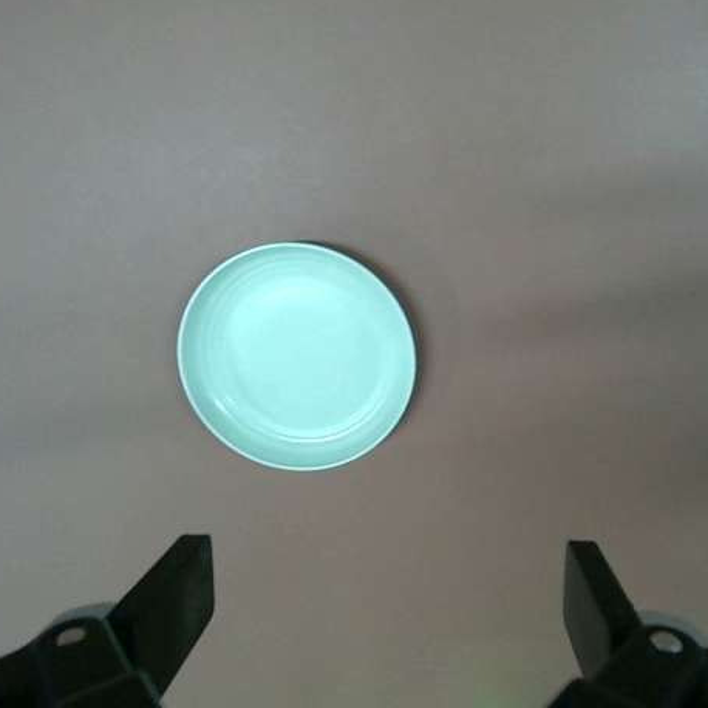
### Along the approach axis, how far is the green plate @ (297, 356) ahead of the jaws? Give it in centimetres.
36.2

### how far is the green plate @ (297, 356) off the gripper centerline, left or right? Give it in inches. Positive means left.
4.1

